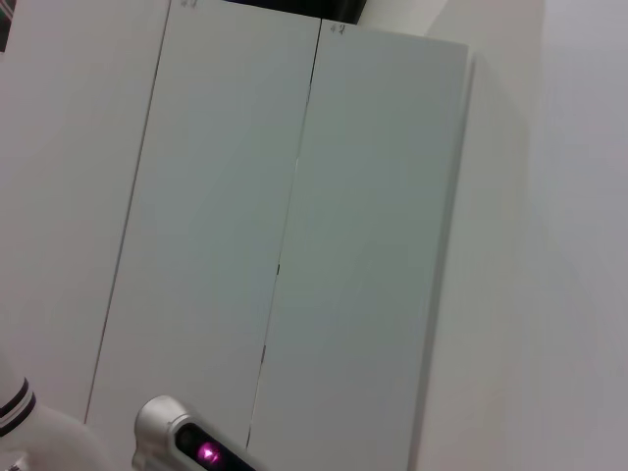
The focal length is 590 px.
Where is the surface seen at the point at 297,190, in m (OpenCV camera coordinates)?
(-0.043, -0.088, 1.120)

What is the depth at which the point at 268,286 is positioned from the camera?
1095mm

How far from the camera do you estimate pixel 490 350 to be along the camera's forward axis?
876 millimetres

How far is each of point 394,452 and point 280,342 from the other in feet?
0.94

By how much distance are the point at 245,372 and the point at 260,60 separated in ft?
1.93

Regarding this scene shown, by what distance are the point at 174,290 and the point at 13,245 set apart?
0.952ft

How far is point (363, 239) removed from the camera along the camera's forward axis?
112.1 cm

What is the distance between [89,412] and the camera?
41.02 inches

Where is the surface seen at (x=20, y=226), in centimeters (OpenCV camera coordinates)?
(-53.3, -2.0, 106.4)

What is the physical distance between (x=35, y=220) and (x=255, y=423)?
53.3 cm

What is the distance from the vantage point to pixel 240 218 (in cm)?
110.3

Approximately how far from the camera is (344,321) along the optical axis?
43.34 inches

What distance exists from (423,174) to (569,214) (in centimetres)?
43.9

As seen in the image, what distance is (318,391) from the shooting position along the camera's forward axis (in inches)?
42.59

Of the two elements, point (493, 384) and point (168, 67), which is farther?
point (168, 67)

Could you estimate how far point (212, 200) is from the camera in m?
1.10

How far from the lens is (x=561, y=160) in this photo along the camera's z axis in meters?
0.77

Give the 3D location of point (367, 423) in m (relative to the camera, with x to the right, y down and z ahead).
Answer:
(0.085, 0.338, 1.083)

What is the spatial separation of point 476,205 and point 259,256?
1.306 ft

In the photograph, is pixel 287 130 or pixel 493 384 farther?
pixel 287 130
